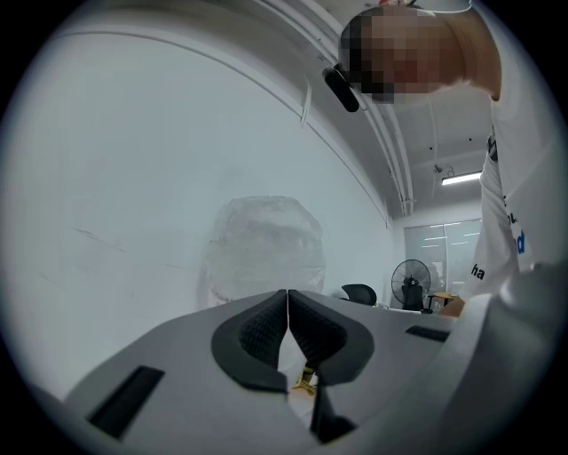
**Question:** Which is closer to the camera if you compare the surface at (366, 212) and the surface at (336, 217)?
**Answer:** Pretty sure it's the surface at (336, 217).

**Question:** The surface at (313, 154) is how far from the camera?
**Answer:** Roughly 76.6 cm.

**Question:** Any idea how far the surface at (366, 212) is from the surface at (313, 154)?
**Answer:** Best guess: 103.2 cm.

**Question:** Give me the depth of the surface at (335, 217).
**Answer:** Depth: 84.1 cm.

